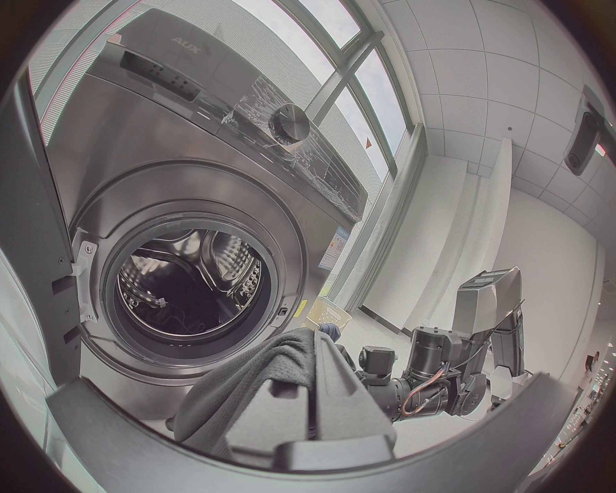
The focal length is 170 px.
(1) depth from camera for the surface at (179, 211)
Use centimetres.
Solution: 17.9 centimetres
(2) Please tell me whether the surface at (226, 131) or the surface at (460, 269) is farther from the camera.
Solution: the surface at (460, 269)
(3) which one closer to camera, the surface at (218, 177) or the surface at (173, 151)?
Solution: the surface at (173, 151)
